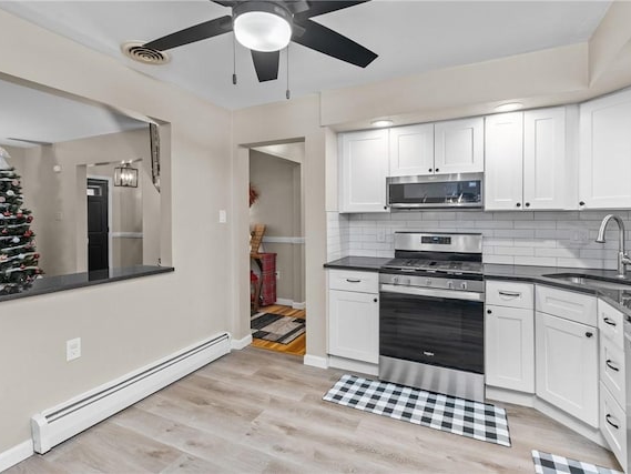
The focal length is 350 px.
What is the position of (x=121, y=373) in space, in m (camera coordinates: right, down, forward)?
(-1.42, 1.00, 2.55)

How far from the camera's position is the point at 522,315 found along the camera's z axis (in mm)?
2359

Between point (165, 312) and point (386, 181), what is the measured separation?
86.7 inches

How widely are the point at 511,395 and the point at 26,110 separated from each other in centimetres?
514

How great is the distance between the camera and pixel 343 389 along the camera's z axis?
273cm

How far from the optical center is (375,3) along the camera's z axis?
1.82m

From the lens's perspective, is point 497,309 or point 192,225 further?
point 192,225

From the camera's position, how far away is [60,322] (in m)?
2.17

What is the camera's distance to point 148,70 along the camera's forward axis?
264 cm

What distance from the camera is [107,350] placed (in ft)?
8.05

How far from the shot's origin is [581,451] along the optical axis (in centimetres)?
194

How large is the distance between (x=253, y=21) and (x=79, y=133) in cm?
419

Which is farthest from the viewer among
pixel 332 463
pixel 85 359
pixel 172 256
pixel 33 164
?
pixel 33 164

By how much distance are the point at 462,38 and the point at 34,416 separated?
341cm

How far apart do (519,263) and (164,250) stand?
302cm

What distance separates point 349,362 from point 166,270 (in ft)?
5.78

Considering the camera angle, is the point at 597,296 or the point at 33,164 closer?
the point at 597,296

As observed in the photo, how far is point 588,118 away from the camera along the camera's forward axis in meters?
2.35

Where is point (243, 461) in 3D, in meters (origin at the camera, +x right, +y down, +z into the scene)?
(-0.40, 1.25, 1.93)

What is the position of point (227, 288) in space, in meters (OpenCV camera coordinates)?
(-0.92, 0.53, 3.65)

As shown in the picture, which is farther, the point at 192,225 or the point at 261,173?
the point at 261,173

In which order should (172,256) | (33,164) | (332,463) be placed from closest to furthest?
1. (332,463)
2. (172,256)
3. (33,164)

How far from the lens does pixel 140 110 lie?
104 inches
